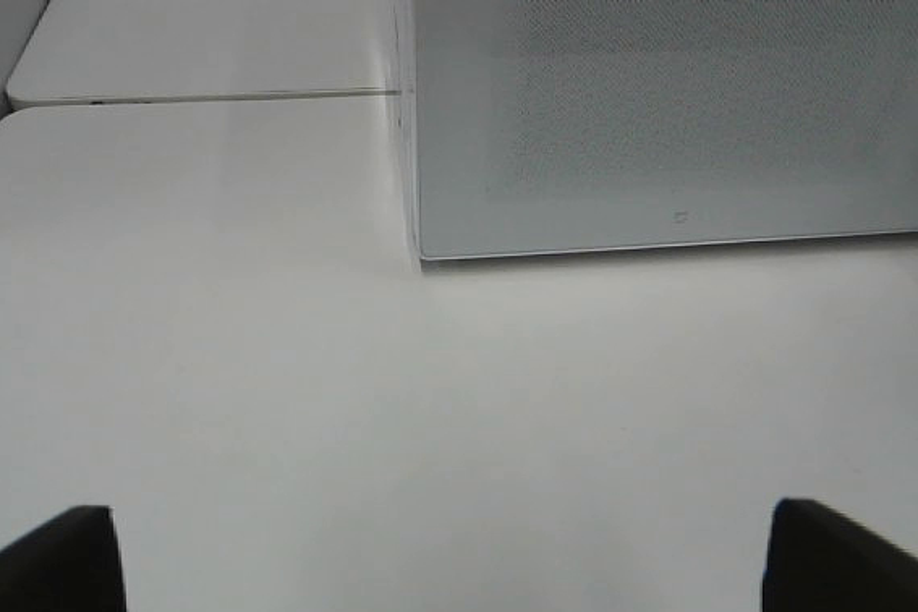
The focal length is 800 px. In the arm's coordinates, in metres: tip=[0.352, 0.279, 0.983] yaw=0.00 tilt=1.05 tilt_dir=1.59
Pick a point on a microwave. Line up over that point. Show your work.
Microwave: at (572, 125)
Spot straight below the gripper: below the picture
Offset right in the picture ≈ 0.066 m
Offset up in the picture ≈ 0.315 m
Picture right, in the arm's axes = (cos(yaw), sin(yaw)) = (cos(0.00), sin(0.00)) = (1.000, 0.000)
Picture up, in the arm's axes = (-sin(yaw), cos(yaw)) = (0.000, 1.000)
Move = offset right × picture right + offset up × picture up = 0.066 × (1.000, 0.000) + 0.315 × (0.000, 1.000) = (0.066, 0.315) m
New position = tip + move = (0.352, 0.279) + (0.066, 0.315) = (0.418, 0.594) m
Distance to move = √(0.066² + 0.315²) = 0.322 m
Lined up before moving (within 0.02 m)? 0.322 ≥ 0.02, so no
